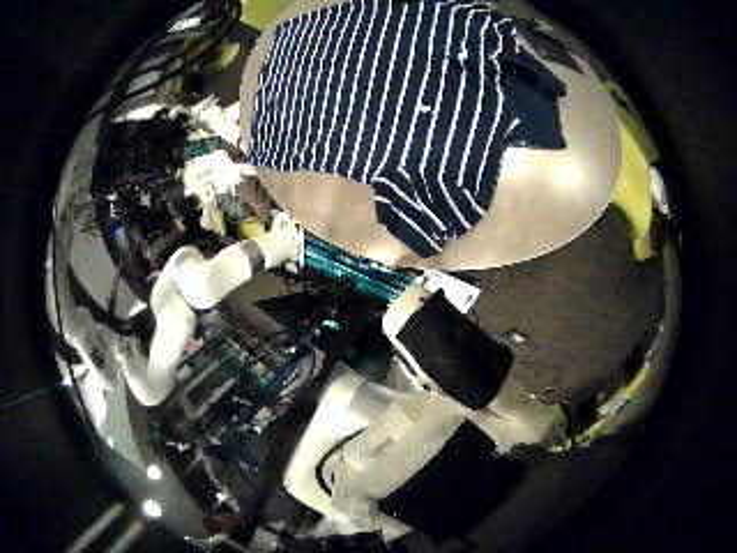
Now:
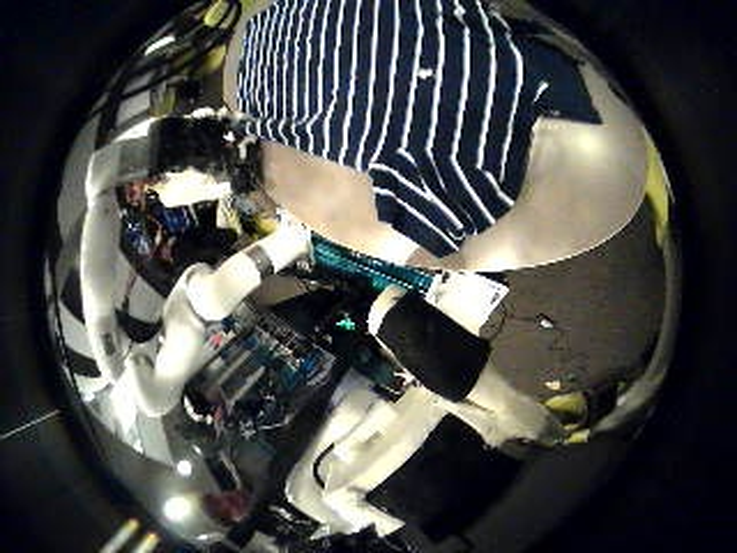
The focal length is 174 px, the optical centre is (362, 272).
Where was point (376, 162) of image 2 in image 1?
[379, 176]
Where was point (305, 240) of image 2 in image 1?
[296, 241]
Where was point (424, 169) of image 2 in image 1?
[418, 184]
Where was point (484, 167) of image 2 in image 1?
[463, 184]
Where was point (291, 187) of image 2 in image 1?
[294, 189]
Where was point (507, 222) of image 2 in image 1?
[479, 229]
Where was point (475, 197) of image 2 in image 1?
[455, 208]
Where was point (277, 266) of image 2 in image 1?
[268, 262]
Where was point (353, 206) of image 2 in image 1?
[354, 210]
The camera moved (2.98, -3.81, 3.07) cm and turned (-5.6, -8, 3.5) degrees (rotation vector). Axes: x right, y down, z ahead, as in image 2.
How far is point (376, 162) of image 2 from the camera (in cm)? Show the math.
Same point in image 1: (379, 176)
Lens distortion: too large to triangulate
Estimated depth ≈ 19.4 cm
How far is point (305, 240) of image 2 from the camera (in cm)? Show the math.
Same point in image 1: (296, 241)
Lens distortion: small
Corrected for the turn = (296, 241) rotated by (5.6, 8, -3.5) degrees = (319, 228)
Parallax in x = 319 − 305 = 14 px
Pixels from centre = 319 − 362 = -43 px
Depth = (focal length × move right − pixels from centre × move ahead) ÷ parallax = (174 × 2.98 − (-43) × 3.07) ÷ 14 = (518.52 − (-132.01)) ÷ 14 = 650.53 ÷ 14 = 46.5 cm
